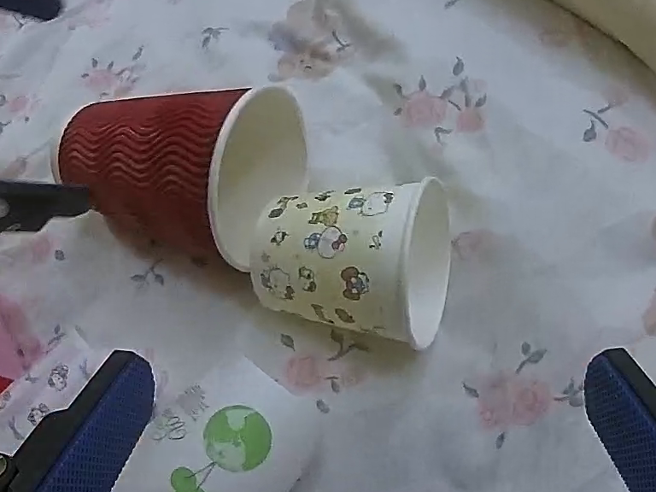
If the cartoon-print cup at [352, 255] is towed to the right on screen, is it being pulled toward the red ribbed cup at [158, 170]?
No

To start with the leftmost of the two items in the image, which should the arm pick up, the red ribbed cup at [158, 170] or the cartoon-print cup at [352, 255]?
The red ribbed cup

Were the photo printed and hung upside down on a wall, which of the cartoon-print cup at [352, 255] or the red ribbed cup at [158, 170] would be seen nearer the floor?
The red ribbed cup

